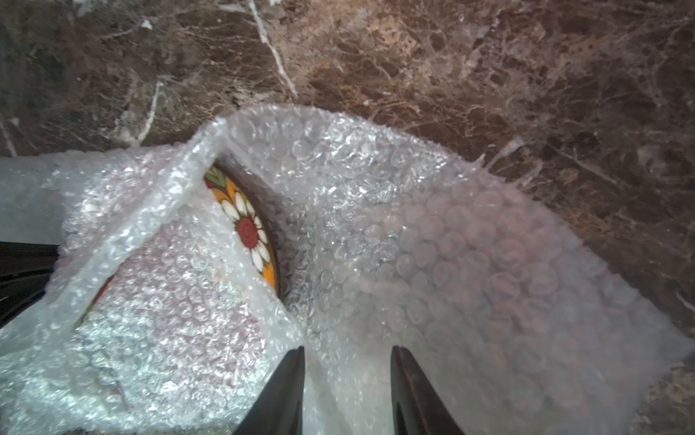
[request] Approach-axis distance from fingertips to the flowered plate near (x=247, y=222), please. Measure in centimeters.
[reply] 6.5 cm
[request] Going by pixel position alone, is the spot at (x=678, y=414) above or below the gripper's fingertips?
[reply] below
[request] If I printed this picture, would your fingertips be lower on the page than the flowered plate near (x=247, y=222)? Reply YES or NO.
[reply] YES
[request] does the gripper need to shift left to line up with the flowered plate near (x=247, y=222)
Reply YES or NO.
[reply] YES
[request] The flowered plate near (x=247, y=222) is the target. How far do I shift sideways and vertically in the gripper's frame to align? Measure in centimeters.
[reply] left 5.8 cm, up 2.4 cm
